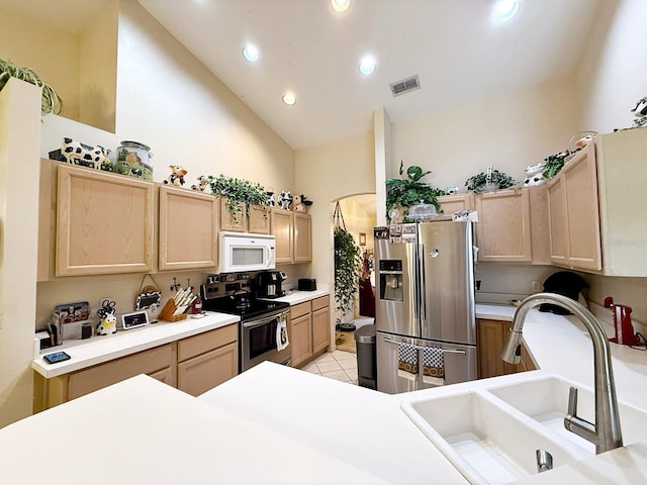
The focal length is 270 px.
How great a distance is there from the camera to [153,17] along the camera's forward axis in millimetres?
2598

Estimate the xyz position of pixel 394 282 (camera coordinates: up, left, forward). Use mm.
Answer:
(-404, -722, 2727)

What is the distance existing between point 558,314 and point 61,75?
194 inches

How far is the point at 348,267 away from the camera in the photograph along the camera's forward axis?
447 centimetres

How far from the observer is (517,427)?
0.92 metres

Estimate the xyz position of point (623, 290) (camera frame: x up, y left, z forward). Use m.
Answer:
(-0.34, -2.12, 1.90)

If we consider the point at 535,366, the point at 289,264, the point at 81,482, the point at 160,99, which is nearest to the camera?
the point at 81,482

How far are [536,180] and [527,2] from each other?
4.80 feet

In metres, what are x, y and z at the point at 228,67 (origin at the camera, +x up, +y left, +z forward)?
(2.01, 1.08, 3.08)

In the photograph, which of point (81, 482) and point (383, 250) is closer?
point (81, 482)

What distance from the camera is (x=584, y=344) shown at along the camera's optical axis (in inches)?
65.3

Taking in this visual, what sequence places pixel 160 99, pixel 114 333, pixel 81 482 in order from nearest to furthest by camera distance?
1. pixel 81 482
2. pixel 114 333
3. pixel 160 99

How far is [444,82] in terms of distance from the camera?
9.70 feet

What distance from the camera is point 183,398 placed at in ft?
2.74

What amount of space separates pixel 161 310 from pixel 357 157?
306 cm

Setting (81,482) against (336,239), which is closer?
(81,482)

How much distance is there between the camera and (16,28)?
2.17m

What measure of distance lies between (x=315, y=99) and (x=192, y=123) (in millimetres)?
1485

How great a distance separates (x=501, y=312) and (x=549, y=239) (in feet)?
2.64

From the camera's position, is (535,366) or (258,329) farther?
(258,329)

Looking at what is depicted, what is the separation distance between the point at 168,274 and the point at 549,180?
3671mm

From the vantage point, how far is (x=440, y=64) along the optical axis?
273 cm

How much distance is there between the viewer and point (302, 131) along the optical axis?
3.99 meters
